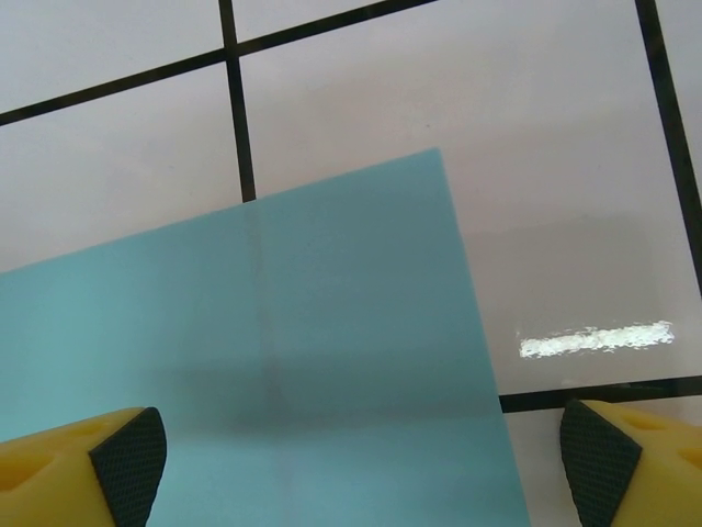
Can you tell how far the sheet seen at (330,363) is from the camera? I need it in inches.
Approx. 4.2 inches.
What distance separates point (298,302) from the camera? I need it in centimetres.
Approx. 10.9 centimetres.
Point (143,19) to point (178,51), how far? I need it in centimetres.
Approx. 1.6 centimetres.
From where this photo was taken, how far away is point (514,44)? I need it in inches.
Approx. 4.0 inches.
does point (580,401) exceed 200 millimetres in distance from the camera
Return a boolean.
False
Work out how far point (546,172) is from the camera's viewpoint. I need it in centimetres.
Approx. 9.8 centimetres.
